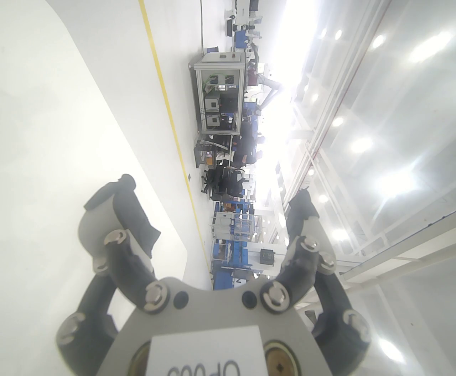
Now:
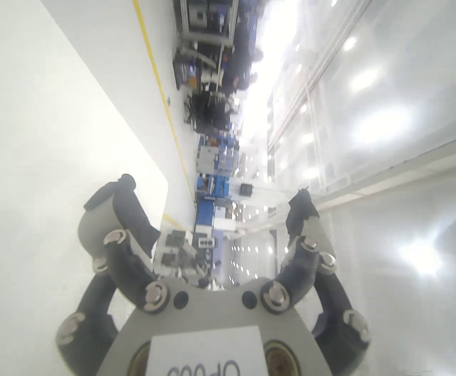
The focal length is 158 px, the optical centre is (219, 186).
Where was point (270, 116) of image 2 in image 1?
[281, 180]
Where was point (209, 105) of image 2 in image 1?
[223, 176]
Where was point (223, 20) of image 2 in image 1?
[231, 120]
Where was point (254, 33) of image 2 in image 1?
[256, 124]
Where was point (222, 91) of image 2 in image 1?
[233, 165]
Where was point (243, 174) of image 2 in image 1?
[262, 238]
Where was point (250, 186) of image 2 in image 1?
[271, 251]
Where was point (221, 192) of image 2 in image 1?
[239, 260]
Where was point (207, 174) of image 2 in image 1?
[223, 240]
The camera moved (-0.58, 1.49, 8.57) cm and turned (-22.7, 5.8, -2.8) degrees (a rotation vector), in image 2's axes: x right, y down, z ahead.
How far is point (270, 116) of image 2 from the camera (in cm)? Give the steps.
Match in image 1: (281, 180)
Lens distortion: small
With the camera's turn undone = (281, 180) rotated by (22.7, -5.8, 2.8) degrees = (270, 117)
Shift in y = 117 - 116 = 1 px, too small to triangulate
Depth ~ 677.3 cm
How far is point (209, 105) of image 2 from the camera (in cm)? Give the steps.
Match in image 1: (223, 176)
Lens distortion: small
With the camera's turn undone = (223, 176) rotated by (22.7, -5.8, 2.8) degrees = (209, 108)
Shift in y = 108 - 105 = 3 px, too small to triangulate
Depth ~ 367.6 cm
